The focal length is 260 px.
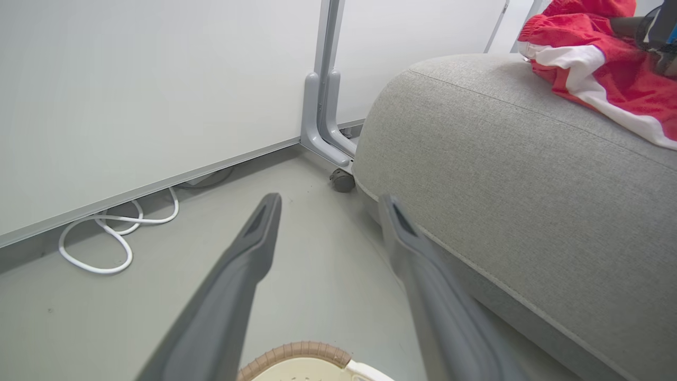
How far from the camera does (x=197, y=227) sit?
499 mm

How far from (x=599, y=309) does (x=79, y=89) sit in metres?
0.686

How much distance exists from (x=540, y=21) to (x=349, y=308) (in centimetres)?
47.5

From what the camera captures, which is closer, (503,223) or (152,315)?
(503,223)

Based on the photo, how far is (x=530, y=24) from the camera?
0.987ft

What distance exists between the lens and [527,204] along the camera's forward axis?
0.970 ft

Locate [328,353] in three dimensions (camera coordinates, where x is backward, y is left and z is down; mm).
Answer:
(-225, 9, 152)

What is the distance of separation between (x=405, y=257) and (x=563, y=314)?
1.217ft

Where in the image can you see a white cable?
(105, 237)

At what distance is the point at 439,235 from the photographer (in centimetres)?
39.4

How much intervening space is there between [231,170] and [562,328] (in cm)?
68.0

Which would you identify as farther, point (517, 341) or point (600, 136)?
point (517, 341)

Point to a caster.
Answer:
(341, 180)

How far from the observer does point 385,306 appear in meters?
0.434

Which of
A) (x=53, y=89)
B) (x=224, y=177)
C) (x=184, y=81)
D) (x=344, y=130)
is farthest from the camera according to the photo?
(x=344, y=130)

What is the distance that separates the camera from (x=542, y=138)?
0.280 m

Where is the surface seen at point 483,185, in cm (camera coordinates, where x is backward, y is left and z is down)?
(-32.5, -18.3, 0.4)

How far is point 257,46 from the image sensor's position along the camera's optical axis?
47.6cm

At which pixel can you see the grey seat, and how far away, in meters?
(502, 175), 0.307 meters

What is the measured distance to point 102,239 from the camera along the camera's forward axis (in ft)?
1.447
